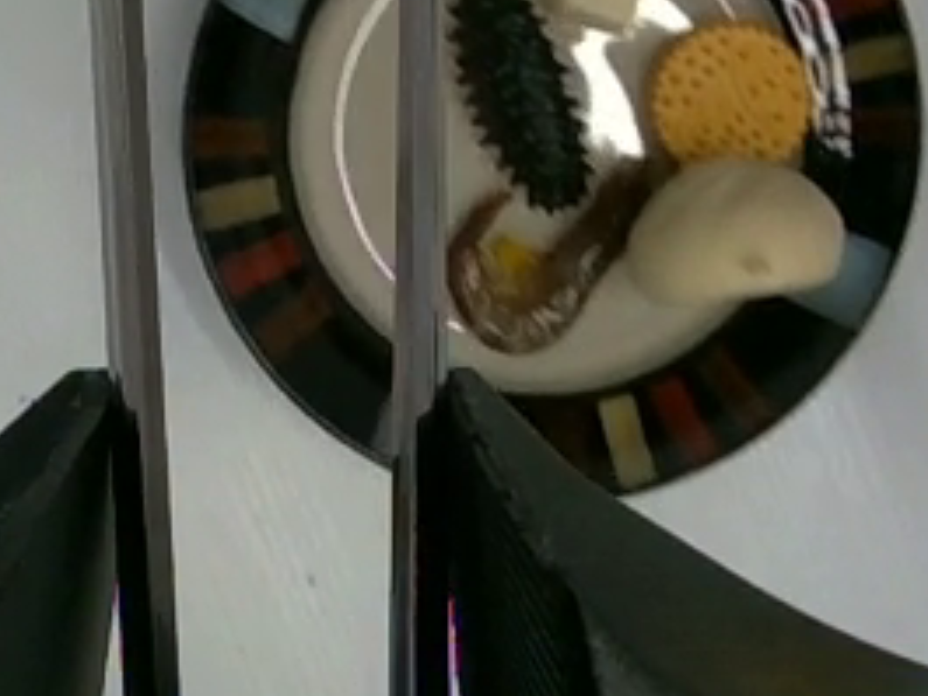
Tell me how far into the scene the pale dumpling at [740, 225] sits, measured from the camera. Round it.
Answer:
Around 37 centimetres.
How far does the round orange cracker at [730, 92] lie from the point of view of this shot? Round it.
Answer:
Around 41 centimetres.
